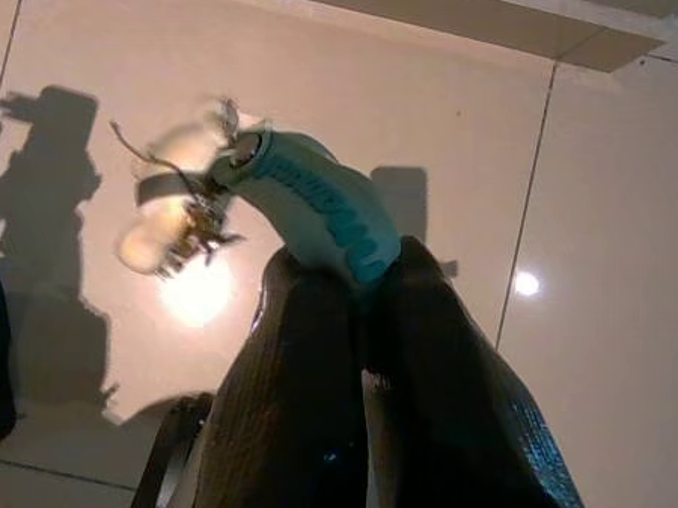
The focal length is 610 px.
> What is the distance between the camera and the ribbed teal plastic fob at <315, 208> (inches)? Number only.
3.0
> What is the distance between the camera and the point at <570, 17> (inches)? Number only.
22.4
> What is the distance between the camera and the keys at <187, 223> (inches)? Number only.
23.7
> What is the distance between the camera and the point at <638, 100> (inches)? Number only.
26.5
> What is the distance between the camera and the point at <26, 358> (inches)? Number only.
24.8
> What is the distance between the camera and the point at <390, 293> (inches)? Number only.
2.8
> i need the depth for the point at <496, 42>
Report lengths in inches. Number only.
25.6
